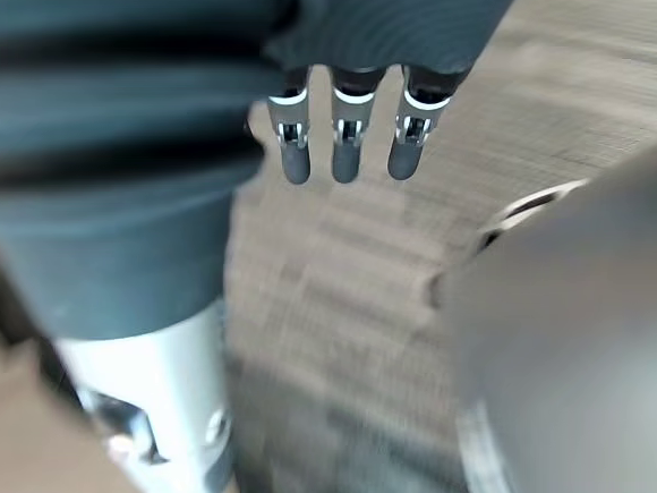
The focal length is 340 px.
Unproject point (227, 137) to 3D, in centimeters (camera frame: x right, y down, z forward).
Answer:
(-1.8, -1.9, 6.1)

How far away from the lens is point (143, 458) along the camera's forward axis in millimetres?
87

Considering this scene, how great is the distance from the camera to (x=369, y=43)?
71 mm

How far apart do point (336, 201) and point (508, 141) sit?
0.298 m

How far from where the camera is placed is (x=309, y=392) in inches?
25.45

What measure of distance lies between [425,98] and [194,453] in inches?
5.31

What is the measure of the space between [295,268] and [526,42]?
21.20 inches

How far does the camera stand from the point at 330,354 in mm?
640

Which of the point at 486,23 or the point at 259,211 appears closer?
the point at 486,23

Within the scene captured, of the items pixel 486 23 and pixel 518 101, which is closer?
pixel 486 23

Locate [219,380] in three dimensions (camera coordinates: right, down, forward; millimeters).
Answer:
(-30, 37, 92)

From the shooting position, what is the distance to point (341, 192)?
66.0 centimetres

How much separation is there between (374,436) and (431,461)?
0.323 ft

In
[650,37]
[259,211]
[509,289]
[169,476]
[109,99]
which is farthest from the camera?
[259,211]

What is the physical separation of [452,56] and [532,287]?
11.5 centimetres

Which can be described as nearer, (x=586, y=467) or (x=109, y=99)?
(x=109, y=99)

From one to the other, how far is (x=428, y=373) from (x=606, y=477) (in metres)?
0.480

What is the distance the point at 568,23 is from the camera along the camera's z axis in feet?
1.742

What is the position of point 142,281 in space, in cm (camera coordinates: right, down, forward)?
(-3.6, 0.7, 6.5)

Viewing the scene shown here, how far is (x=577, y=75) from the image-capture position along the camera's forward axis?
51.8 centimetres

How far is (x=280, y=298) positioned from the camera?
692 millimetres

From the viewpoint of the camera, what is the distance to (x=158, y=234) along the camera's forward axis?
0.203 feet

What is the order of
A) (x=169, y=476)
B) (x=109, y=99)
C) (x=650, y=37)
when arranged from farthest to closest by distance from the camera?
(x=650, y=37) → (x=169, y=476) → (x=109, y=99)
